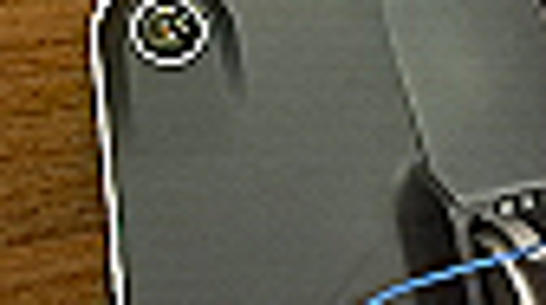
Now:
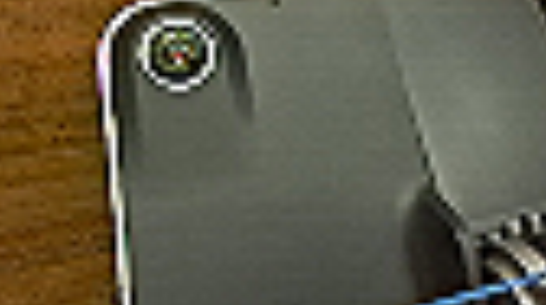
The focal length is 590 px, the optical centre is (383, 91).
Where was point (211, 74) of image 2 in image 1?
[204, 48]
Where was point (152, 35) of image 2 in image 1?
[144, 10]
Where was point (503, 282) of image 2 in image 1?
[492, 256]
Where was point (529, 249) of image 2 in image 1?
[521, 224]
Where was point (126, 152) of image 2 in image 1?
[119, 128]
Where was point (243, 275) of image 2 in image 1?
[236, 251]
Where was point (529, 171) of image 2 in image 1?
[522, 151]
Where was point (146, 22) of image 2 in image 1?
out of view
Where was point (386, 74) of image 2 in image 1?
[380, 53]
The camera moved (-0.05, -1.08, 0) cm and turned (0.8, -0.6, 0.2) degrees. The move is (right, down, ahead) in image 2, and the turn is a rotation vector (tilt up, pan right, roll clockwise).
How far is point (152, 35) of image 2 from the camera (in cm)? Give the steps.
In image 1: (144, 10)
Lens distortion: small
Corrected for the turn = (144, 10) rotated by (-0.8, 0.6, -0.2) degrees = (151, 20)
Disparity in y = 20 - 35 = -15 px
Pixels from centre = 20 - 91 = -71 px
Depth = (focal length * move down - pixels from centre * move ahead) / disparity = (590 * (-1.08) - (-71) * 0) / (-15) = (-637.2 - 0) / (-15) = -637.2 / (-15) = 42.5 cm
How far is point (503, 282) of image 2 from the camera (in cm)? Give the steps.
In image 1: (492, 256)
Lens distortion: small
Corrected for the turn = (492, 256) rotated by (-0.8, 0.6, -0.2) degrees = (499, 265)
Disparity in y = 265 - 282 = -17 px
Pixels from centre = 265 - 91 = 174 px
Depth = (focal length * move down - pixels from centre * move ahead) / disparity = (590 * (-1.08) - 174 * 0) / (-17) = (-637.2 - 0) / (-17) = -637.2 / (-17) = 37.5 cm
